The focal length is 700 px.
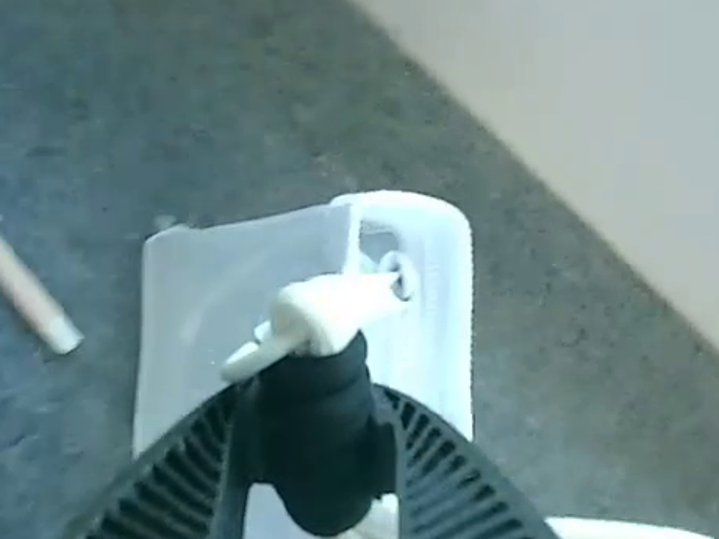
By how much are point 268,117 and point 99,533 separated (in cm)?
32.6

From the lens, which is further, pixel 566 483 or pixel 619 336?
pixel 619 336

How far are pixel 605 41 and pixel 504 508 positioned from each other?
0.313 metres

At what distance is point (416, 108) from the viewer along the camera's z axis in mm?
429

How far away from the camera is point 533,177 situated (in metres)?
0.445

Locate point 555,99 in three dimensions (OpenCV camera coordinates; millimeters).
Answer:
(109, -95, 392)

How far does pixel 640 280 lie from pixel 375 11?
9.25 inches

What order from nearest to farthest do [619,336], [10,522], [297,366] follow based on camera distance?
[297,366], [10,522], [619,336]

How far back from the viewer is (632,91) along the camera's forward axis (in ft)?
1.190

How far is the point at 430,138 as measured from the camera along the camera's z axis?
1.398 ft

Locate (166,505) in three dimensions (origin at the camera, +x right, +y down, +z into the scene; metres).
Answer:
(-0.025, 0.031, 0.092)

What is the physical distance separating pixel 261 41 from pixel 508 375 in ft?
0.775

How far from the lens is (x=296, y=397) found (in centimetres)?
11.3

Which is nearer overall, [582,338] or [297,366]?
[297,366]

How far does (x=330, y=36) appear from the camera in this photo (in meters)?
0.424

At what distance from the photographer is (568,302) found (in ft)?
1.389

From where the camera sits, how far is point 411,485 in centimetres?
9.8

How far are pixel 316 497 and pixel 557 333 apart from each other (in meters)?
0.320

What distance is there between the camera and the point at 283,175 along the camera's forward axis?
38.2cm

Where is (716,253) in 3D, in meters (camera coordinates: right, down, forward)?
(0.206, -0.009, 0.408)

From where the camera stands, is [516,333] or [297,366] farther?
[516,333]

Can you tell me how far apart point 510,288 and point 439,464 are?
1.047 ft

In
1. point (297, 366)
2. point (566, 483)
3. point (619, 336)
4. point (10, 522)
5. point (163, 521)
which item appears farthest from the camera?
point (619, 336)
